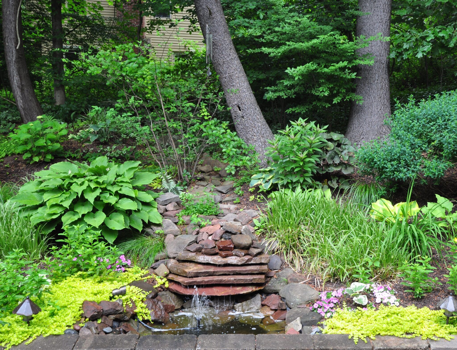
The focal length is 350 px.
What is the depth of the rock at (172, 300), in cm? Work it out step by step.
Edges: (158, 293), (182, 305)
Real size ≈ 29.2 cm
Size in the image = √((182 - 158)² + (305 - 293)²) = 27 px
Depth = focal length × real size / size in the image = 350 × 29.2 / 27 = 378.5 cm
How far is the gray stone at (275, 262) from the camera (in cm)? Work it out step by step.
Edges: (274, 254), (274, 270)
Real size ≈ 18.2 cm
Size in the image = 270 - 254 = 16 px
Depth = focal length × real size / size in the image = 350 × 18.2 / 16 = 398.1 cm
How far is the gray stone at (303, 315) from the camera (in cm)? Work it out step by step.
Edges: (285, 317), (322, 316)
Real size ≈ 34.2 cm
Size in the image = √((322 - 285)² + (317 - 316)²) = 37 px
Depth = focal length × real size / size in the image = 350 × 34.2 / 37 = 323.5 cm
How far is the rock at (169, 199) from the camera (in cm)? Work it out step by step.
Edges: (155, 200), (179, 197)
Real size ≈ 35.3 cm
Size in the image = √((179 - 155)² + (200 - 197)²) = 24 px
Depth = focal length × real size / size in the image = 350 × 35.3 / 24 = 514.8 cm
